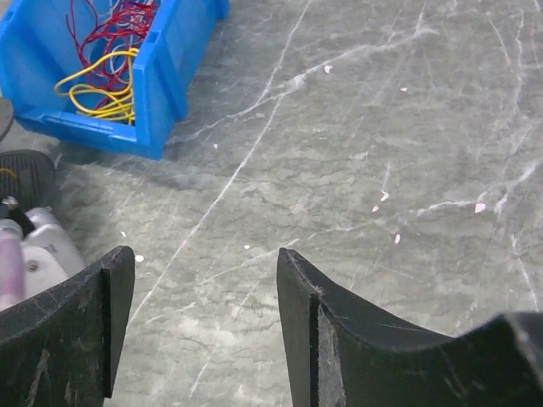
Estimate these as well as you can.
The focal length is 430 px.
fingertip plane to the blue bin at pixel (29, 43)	292 mm
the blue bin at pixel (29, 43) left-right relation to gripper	Left
